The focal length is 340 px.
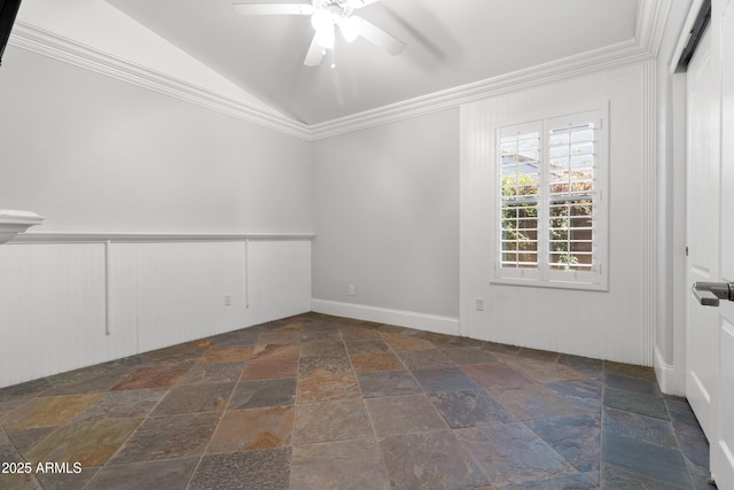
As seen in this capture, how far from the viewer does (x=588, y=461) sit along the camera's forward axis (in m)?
1.54

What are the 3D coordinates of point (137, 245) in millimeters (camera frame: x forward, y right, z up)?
(3014, -2017, 0)

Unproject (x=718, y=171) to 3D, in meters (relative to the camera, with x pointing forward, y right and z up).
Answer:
(1.24, 1.27, 0.27)

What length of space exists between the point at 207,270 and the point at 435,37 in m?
3.04

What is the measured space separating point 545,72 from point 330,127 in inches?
97.6

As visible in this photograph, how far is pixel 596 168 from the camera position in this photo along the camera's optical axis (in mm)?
2744

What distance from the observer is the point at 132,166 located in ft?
9.83

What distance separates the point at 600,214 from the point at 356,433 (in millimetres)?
2467

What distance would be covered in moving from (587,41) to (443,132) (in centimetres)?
137

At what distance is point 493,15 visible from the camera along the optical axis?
2557mm

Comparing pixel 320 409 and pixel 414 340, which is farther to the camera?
pixel 414 340

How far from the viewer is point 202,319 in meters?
3.49

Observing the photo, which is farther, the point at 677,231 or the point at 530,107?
the point at 530,107

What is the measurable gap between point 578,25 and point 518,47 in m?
0.42

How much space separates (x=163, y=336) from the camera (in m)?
3.18

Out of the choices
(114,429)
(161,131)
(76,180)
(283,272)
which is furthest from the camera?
(283,272)

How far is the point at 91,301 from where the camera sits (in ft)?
8.98

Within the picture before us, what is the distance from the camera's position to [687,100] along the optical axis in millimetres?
2070

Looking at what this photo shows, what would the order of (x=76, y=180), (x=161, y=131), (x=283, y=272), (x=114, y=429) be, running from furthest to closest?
(x=283, y=272)
(x=161, y=131)
(x=76, y=180)
(x=114, y=429)

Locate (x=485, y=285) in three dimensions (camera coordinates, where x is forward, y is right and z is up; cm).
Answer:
(332, 115, -39)

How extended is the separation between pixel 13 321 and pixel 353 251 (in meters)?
3.03

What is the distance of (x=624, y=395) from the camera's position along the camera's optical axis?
216 centimetres

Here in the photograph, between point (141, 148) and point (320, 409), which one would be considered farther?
point (141, 148)
